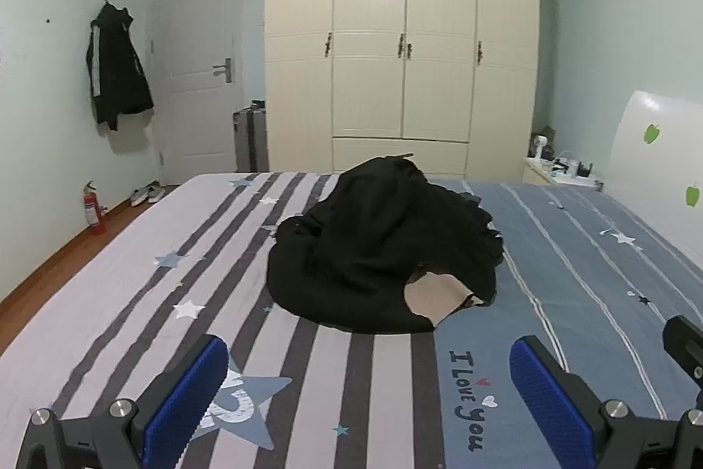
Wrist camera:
Is the breadth of the black garment smaller than 0.3 metres? -> No
The bed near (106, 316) — depth? Report lengths in meters. Round it. Number only. -> 0.59
